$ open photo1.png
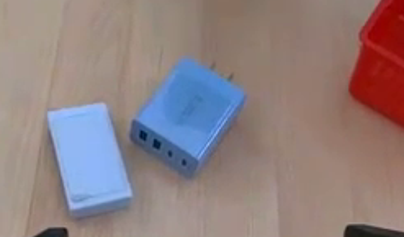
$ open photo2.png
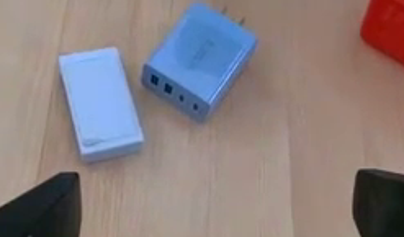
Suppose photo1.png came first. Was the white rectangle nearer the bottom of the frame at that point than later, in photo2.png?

yes

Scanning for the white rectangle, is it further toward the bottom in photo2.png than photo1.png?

no

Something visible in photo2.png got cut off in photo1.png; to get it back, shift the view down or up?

down

